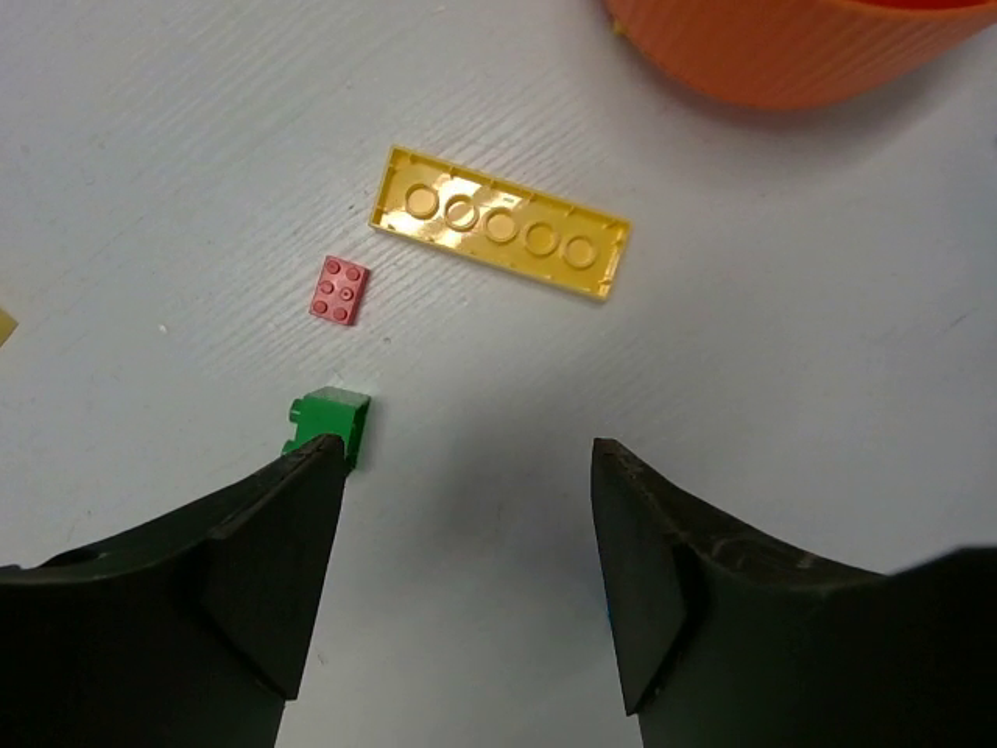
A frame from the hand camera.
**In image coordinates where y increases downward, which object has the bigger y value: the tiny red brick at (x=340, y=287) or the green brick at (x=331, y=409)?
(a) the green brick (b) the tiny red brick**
a

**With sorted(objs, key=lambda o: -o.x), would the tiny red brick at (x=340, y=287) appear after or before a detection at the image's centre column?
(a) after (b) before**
a

